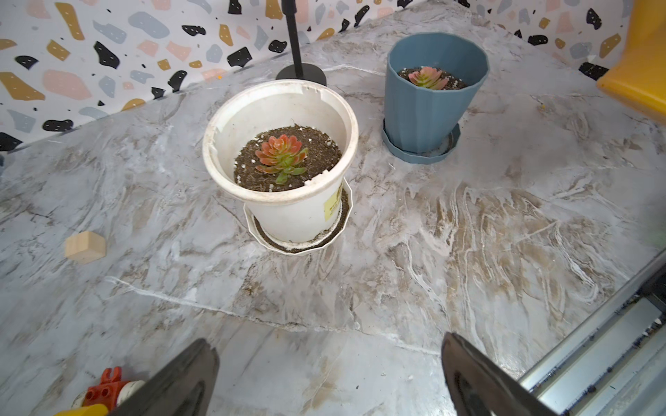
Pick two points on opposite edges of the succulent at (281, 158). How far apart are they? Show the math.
Physical size ≈ 5.5 cm
Opposite edges: (264, 142), (298, 174)
Apparent size = √((298 - 264)² + (174 - 142)²) = 47 px
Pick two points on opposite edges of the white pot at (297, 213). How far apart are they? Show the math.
Physical size ≈ 15.5 cm
Opposite edges: (204, 134), (343, 174)
Apparent size = √((343 - 204)² + (174 - 134)²) = 145 px
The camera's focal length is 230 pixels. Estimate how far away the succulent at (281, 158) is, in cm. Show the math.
Depth = focal length · physical size / apparent size = 230 · 5.5 / 47 = 26.9 cm
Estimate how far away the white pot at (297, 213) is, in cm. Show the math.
Depth = focal length · physical size / apparent size = 230 · 15.5 / 145 = 24.6 cm
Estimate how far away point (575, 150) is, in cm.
40.3
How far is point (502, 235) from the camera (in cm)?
33.8
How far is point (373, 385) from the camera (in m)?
0.264
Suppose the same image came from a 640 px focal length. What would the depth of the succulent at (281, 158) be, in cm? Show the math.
Depth = focal length · physical size / apparent size = 640 · 5.5 / 47 = 74.9 cm
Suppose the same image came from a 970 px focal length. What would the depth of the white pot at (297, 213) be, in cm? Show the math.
Depth = focal length · physical size / apparent size = 970 · 15.5 / 145 = 103.7 cm
